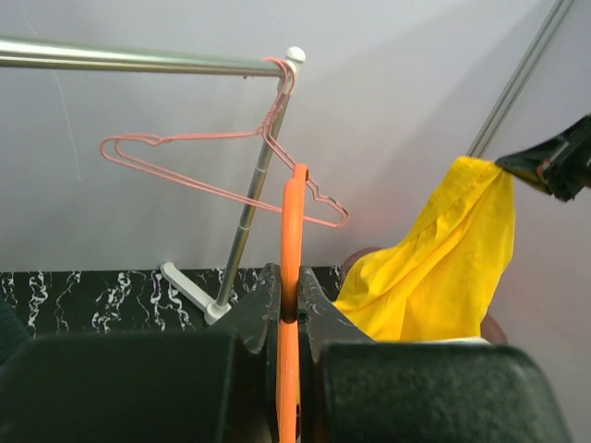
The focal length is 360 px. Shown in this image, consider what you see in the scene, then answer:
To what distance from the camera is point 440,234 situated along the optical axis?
57.5 centimetres

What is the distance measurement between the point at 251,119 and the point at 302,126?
0.385ft

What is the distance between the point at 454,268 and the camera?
1.924 feet

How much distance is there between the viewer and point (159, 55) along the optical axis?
12.75 inches

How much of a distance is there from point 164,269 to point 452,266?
2.048 feet

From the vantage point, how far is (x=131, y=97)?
0.62 meters

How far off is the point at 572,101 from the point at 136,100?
0.94 meters

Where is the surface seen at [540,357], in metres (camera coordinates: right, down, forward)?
(0.582, 0.317, 0.849)

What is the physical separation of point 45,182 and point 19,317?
25.7cm

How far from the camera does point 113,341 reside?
38 mm

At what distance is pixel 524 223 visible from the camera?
35.31 inches

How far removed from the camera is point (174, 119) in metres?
0.67

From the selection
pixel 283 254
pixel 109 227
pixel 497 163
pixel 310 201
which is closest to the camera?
pixel 283 254

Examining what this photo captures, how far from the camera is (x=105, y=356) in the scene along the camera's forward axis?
3.7 cm

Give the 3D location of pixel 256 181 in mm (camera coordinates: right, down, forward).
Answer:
(-69, -74, 616)

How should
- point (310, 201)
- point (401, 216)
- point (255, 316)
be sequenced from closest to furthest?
1. point (255, 316)
2. point (310, 201)
3. point (401, 216)

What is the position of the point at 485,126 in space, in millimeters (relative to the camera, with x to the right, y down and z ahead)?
(516, -268, 977)

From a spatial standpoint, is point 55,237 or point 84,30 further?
point 55,237

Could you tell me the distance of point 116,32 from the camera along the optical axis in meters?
0.56

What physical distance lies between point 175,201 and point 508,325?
0.88 m

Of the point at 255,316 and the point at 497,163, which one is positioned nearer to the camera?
the point at 255,316

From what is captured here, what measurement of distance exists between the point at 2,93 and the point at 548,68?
1.13 meters
